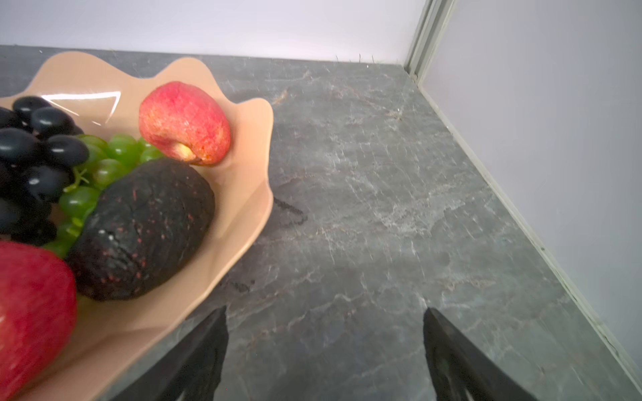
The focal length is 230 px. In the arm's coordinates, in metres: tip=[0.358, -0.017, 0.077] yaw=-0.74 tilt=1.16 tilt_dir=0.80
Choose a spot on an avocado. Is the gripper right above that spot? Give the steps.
Avocado: pixel (142, 229)
Where the gripper would land: (312, 345)
Gap right in the picture: about -0.090 m
Gap up in the picture: about 0.039 m
Picture right, in the arm's axes = (cos(yaw), sin(yaw)) = (cos(-0.74), sin(-0.74)) = (0.738, -0.674)
Picture up, in the arm's axes = (-sin(yaw), cos(yaw)) = (0.674, 0.738)
Move = gap right * picture right + gap up * picture up = -0.090 * (0.738, -0.674) + 0.039 * (0.674, 0.738) = (-0.040, 0.089) m
New position = tip + move = (0.358, -0.017) + (-0.040, 0.089) = (0.318, 0.072) m
Length of the move = sqrt((-0.040)^2 + 0.089^2) = 0.098 m
Lined up (within 0.02 m)? 0.098 >= 0.02, so no
